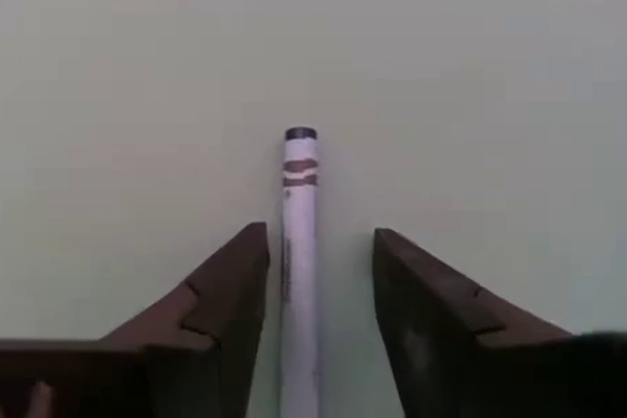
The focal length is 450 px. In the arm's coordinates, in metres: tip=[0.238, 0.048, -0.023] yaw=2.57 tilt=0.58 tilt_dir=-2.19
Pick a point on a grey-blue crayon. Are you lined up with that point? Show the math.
Grey-blue crayon: pixel (298, 254)
Going straight down, the gripper lands at: (316, 249)
Offset right in the image ~ -0.005 m
Offset up in the image ~ -0.001 m
Image right, in the arm's axes = (cos(yaw), sin(yaw)) = (cos(2.57), sin(2.57)) = (-0.841, 0.541)
Image up, in the arm's axes = (-sin(yaw), cos(yaw)) = (-0.541, -0.841)
Move = offset right * image right + offset up * image up = -0.005 * (-0.841, 0.541) + (-0.001) * (-0.541, -0.841) = (0.005, -0.002) m
Goal = tip + move = (0.238, 0.048) + (0.005, -0.002) = (0.243, 0.046) m
Distance to move = sqrt(0.005**2 + (-0.002)**2) = 0.005 m
Lined up (within 0.02 m)? 0.005 < 0.02, so yes
